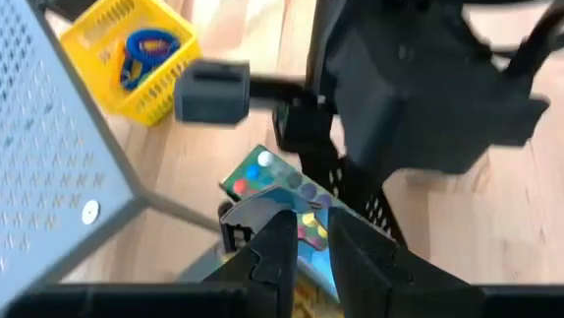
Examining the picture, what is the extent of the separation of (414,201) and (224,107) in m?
0.17

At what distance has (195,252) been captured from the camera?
281 millimetres

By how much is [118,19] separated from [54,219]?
309mm

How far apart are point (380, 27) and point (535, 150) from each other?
205 millimetres

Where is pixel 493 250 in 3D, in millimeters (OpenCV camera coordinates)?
(152, 65, 223)

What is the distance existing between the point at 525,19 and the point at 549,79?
67mm

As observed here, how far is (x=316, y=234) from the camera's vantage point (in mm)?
127

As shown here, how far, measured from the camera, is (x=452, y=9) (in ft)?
0.40

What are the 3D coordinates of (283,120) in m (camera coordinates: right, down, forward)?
(0.001, -0.019, 0.163)

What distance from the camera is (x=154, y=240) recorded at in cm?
29.7

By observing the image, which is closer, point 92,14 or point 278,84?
point 278,84

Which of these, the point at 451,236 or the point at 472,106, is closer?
the point at 472,106

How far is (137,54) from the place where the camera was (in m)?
0.35

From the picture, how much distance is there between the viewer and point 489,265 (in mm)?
220

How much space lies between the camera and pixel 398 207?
252mm

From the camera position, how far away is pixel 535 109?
10.3cm

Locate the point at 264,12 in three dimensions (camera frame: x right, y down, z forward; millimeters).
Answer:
(-20, -172, 379)

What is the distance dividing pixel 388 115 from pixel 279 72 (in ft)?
0.82

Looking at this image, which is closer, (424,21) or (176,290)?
(176,290)

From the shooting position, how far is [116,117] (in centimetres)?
37.4

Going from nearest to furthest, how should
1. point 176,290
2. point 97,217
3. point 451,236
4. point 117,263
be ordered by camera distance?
1. point 176,290
2. point 97,217
3. point 451,236
4. point 117,263

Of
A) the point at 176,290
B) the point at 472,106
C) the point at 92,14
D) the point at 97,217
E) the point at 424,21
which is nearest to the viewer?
the point at 176,290

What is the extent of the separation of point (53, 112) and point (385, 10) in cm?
19.3
